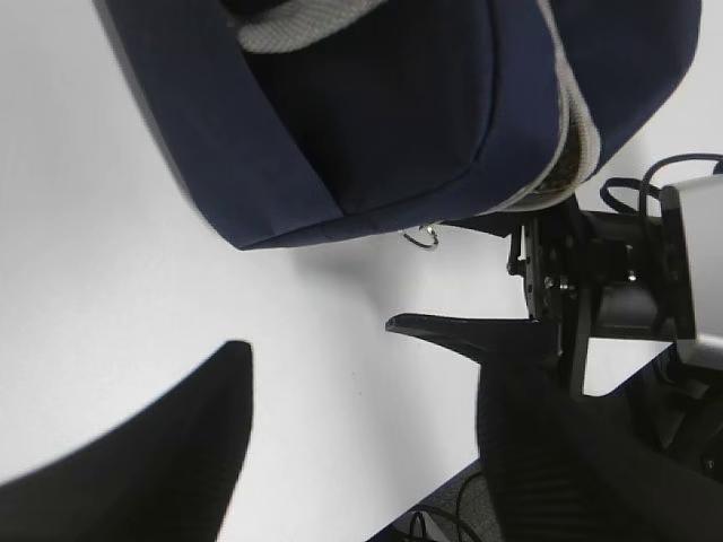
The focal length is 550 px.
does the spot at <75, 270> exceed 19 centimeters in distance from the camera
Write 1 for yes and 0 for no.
1
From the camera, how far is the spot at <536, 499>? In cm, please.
approx. 8.9 centimeters
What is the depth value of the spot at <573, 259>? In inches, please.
approx. 9.6 inches
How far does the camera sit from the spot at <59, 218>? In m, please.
approx. 0.274 meters
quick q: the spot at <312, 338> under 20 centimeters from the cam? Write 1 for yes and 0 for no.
0
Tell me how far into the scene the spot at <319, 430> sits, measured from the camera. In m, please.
approx. 0.342 meters
